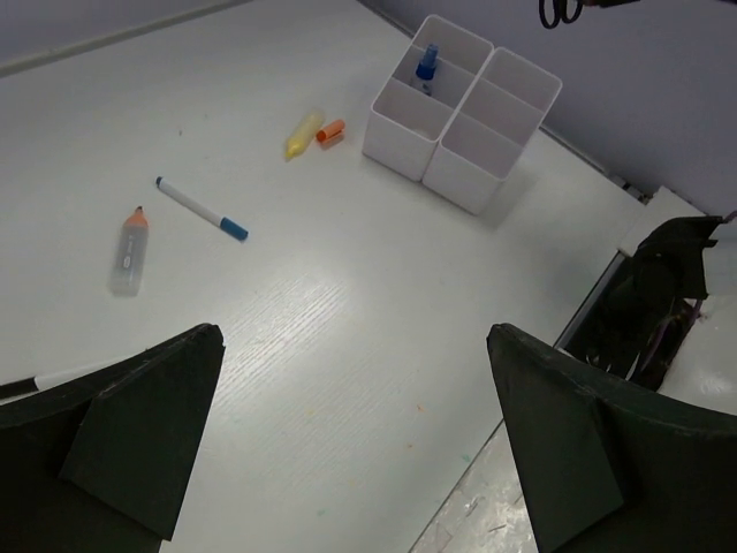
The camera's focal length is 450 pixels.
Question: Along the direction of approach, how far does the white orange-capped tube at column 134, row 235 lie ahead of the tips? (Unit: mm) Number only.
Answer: 243

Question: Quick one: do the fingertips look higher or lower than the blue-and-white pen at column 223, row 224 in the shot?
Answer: lower

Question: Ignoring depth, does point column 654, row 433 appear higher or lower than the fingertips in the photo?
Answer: lower

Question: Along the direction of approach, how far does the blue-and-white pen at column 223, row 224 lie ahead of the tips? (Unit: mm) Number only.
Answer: 277

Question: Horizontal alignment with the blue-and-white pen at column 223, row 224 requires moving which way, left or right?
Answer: left

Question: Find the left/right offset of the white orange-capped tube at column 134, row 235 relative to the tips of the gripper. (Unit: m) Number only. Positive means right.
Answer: -0.235

